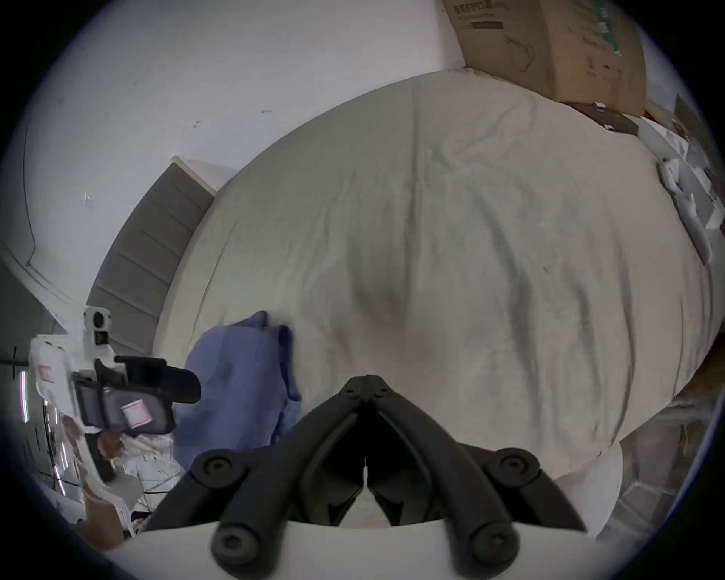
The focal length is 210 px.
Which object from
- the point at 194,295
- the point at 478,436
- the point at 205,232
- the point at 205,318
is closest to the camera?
the point at 478,436

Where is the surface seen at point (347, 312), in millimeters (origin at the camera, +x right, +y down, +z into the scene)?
(-16, 22, 221)

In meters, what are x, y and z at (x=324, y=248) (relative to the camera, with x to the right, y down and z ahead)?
(-0.051, -0.056, 0.281)

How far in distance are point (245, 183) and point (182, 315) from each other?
1.767 feet

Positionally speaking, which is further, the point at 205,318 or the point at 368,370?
the point at 205,318

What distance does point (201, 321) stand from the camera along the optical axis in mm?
375

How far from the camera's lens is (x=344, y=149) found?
0.414 m

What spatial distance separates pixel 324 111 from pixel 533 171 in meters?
0.951

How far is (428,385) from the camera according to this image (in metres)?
0.157

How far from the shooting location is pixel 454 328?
167 millimetres

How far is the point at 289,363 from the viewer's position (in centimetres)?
22.3

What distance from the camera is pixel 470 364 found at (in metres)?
0.149

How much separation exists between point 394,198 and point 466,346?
20.4cm

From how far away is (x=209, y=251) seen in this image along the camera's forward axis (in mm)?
532

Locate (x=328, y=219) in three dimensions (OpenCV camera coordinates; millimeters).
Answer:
(-51, -106, 307)

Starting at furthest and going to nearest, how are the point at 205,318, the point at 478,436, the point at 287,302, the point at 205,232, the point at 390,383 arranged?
the point at 205,232
the point at 205,318
the point at 287,302
the point at 390,383
the point at 478,436

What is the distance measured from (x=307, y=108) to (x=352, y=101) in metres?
0.222

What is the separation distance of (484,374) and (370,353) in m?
0.100

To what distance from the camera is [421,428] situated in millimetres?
62

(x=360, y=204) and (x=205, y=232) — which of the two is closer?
(x=360, y=204)

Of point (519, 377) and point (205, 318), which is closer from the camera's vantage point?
point (519, 377)

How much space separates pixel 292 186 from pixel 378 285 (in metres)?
0.358

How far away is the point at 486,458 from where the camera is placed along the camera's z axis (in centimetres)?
4.7
